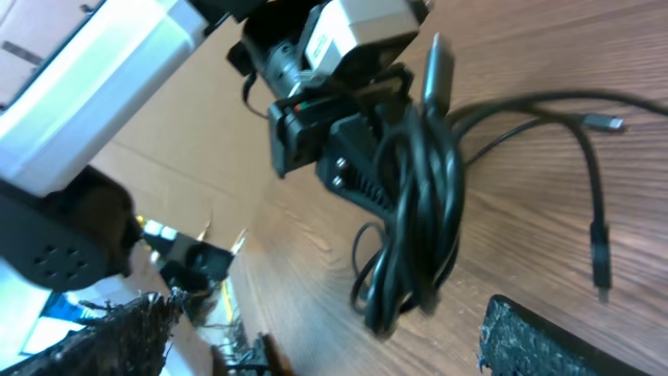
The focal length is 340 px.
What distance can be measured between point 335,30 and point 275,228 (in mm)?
712

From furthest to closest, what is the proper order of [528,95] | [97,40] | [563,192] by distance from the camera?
[528,95] > [563,192] > [97,40]

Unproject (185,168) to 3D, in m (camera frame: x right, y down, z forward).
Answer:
(-0.385, -0.047, 0.891)

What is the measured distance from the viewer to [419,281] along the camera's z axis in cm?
9.8

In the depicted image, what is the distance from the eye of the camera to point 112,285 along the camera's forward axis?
287mm

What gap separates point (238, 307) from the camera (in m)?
0.800

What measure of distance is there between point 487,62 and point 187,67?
27.53 inches

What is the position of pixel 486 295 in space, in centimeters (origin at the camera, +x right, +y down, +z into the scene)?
(14.5, 10.2, 31.5)

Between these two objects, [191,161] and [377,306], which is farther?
[191,161]

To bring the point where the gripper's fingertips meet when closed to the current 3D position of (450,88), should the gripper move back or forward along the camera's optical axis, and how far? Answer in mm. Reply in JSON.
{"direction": "forward", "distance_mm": 27}

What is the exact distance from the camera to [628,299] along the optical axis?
232 millimetres

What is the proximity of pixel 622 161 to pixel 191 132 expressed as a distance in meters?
0.861

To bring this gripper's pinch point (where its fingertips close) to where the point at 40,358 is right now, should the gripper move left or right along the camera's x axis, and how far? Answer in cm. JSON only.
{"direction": "left", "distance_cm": 5.0}

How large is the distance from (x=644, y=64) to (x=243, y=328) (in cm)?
75.8

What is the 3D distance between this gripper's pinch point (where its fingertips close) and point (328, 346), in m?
0.421

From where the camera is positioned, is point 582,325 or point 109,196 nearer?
point 582,325

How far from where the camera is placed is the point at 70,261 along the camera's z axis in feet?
0.852

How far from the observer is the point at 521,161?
346 millimetres

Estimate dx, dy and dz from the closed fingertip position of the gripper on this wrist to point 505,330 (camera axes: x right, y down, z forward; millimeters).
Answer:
(43, 1, -12)

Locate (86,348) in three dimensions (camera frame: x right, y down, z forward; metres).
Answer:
(-0.045, 0.030, 0.062)

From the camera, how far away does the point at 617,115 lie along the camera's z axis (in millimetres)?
288

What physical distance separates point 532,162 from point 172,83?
0.807 m

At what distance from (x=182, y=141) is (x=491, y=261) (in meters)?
0.790

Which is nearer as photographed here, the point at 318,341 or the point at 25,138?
the point at 25,138

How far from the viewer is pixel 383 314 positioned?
127 mm

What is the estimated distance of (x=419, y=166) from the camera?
99mm

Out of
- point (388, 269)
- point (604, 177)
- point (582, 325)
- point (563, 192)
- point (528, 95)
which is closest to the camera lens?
point (388, 269)
